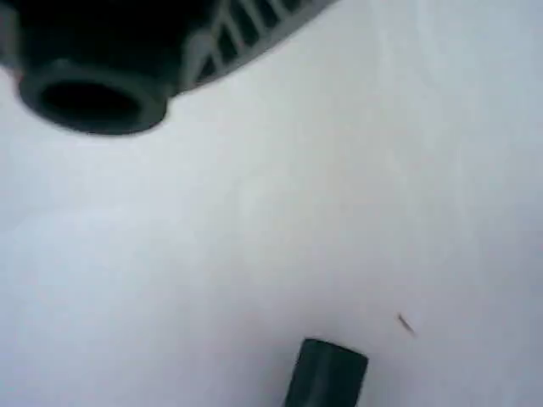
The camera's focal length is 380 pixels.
Compute the depth of the spot at (540, 165) in camera coordinates. Answer in cm.
20.9 centimetres

